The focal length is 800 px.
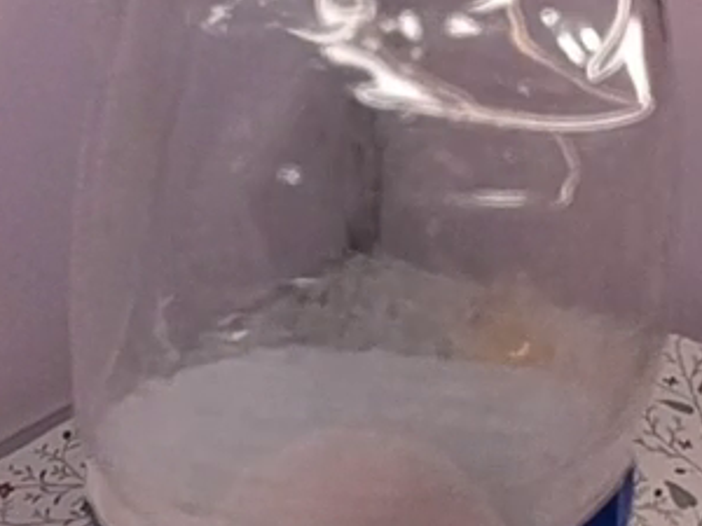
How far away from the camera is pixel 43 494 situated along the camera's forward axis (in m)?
0.55

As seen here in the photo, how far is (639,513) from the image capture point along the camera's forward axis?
1.684ft

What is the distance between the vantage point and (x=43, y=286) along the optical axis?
63.0 cm

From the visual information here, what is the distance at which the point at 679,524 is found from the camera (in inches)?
19.62

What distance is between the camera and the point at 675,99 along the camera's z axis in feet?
2.27

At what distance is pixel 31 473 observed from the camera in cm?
57.3

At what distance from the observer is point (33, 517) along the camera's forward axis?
528 mm

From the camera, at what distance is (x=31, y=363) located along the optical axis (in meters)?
0.64
